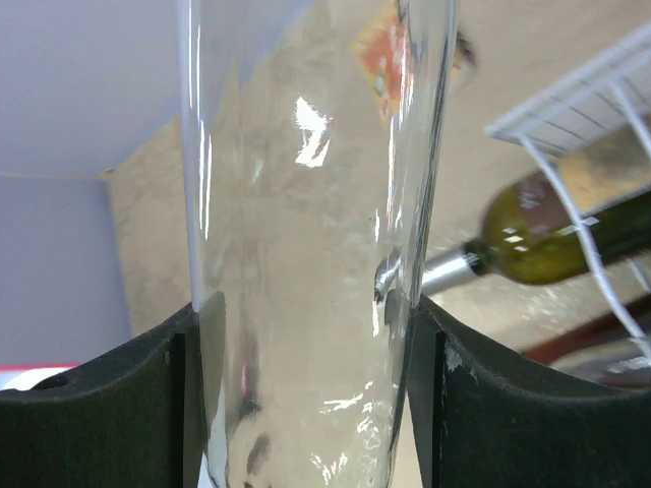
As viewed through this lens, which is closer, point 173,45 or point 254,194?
point 254,194

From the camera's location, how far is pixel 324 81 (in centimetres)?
9.7

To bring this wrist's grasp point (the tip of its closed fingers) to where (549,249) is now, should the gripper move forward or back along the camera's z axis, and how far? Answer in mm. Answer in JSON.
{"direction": "forward", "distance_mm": 121}

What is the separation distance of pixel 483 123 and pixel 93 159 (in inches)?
27.52

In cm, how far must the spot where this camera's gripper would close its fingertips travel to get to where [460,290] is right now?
27.2

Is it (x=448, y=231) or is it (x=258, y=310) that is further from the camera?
(x=448, y=231)

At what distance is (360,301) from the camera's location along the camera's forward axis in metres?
0.111

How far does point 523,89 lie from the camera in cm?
34.7

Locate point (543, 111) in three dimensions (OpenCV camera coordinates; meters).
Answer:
(0.104, -0.063, 0.213)

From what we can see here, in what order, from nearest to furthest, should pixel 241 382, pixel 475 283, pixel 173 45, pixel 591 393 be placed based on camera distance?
pixel 591 393 < pixel 241 382 < pixel 475 283 < pixel 173 45

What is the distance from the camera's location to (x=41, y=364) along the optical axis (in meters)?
0.555

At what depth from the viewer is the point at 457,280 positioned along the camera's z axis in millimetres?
333

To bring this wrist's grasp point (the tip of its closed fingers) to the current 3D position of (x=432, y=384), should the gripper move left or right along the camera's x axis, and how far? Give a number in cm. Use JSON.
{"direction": "right", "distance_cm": 2.9}

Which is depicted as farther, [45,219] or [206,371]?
[45,219]

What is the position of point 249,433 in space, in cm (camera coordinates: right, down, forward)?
(-2.0, 4.9, 11.3)

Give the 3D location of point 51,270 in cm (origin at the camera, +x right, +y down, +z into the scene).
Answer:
(-50.9, 5.0, 80.0)

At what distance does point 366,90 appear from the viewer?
99 mm

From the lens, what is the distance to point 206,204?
4.22 inches

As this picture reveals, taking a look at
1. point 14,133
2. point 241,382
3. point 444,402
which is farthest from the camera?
point 14,133

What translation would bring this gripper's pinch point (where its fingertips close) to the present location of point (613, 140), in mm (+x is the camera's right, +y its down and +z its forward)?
(164, -74, 96)

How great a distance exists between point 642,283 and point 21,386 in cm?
65.9

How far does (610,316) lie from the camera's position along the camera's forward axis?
276 mm

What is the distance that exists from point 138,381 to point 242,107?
6.1 centimetres

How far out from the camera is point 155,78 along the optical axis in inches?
22.91

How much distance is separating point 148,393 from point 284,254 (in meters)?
0.044

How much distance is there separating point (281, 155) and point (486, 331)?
1.072ft

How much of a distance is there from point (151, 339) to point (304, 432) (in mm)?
47
